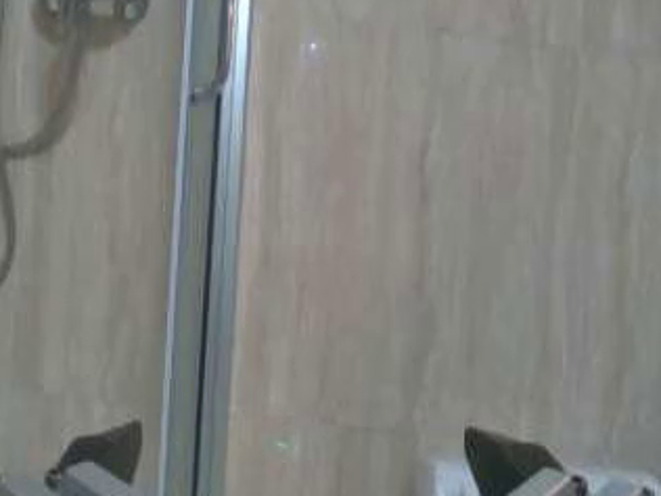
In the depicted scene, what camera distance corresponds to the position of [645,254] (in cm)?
145.7

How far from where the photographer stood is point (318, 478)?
4.498ft

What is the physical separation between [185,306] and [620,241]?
953mm

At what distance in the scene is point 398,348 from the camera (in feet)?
4.560

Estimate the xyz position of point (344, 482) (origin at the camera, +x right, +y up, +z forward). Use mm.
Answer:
(25, -348, 1378)

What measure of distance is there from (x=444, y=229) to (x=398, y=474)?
0.379 m

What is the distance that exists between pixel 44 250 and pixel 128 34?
35.4 cm

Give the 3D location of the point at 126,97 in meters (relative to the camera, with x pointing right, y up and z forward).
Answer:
(-0.399, 0.222, 1.296)

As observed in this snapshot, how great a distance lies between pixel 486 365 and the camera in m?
1.417

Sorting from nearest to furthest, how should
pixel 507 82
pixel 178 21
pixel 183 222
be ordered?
pixel 183 222 → pixel 178 21 → pixel 507 82

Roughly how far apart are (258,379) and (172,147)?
381mm

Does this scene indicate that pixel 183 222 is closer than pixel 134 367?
Yes

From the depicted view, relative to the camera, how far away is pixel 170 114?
129.4cm

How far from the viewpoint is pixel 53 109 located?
127.6cm

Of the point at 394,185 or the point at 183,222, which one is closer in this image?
the point at 183,222

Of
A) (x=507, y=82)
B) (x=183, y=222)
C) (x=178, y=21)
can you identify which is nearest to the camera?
(x=183, y=222)

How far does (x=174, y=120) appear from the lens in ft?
4.214

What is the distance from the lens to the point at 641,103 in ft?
4.741

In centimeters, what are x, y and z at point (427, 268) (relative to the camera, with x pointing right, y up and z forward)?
(19.2, -2.9, 139.5)

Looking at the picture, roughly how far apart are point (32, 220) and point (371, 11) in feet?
2.408

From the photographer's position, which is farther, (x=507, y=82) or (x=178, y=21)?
(x=507, y=82)

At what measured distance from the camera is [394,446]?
1.392 metres

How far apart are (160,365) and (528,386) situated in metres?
0.741
